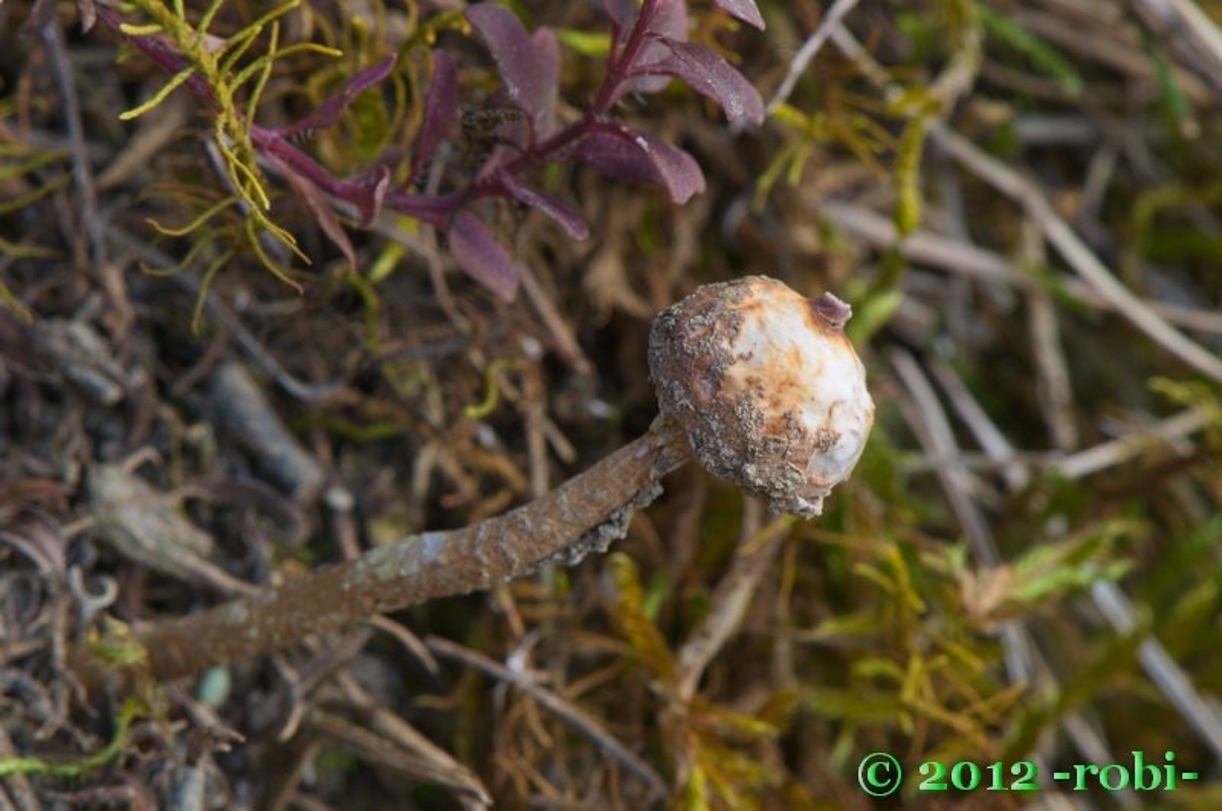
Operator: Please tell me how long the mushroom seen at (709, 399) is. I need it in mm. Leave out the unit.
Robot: 35
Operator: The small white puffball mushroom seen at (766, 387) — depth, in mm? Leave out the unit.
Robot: 77
